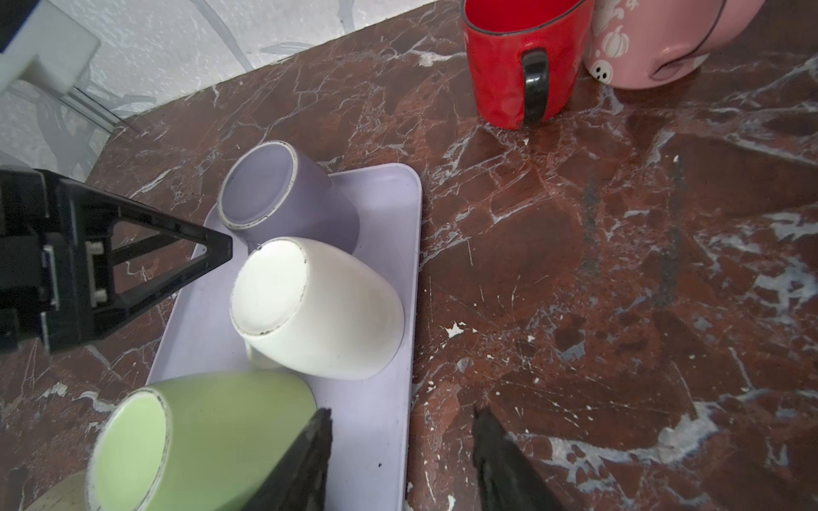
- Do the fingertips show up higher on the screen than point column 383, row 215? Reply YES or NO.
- NO
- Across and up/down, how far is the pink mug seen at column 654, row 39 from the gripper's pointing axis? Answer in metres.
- 0.177 metres right; 0.123 metres up
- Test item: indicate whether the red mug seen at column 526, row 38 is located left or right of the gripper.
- Right
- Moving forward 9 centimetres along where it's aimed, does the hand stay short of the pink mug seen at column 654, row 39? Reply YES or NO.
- YES
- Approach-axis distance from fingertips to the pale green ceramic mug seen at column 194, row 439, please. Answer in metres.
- About 0.031 metres
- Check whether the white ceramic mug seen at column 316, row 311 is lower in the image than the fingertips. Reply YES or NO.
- NO
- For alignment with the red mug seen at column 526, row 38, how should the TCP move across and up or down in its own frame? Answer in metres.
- 0.085 metres right; 0.122 metres up
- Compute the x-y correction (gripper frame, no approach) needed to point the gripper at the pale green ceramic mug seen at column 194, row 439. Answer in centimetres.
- 10.1 centimetres left; 5.4 centimetres down
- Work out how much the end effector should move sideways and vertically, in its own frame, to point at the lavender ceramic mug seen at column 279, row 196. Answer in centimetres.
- 7.9 centimetres left; 3.3 centimetres up
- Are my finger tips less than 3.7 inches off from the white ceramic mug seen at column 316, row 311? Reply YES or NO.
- YES
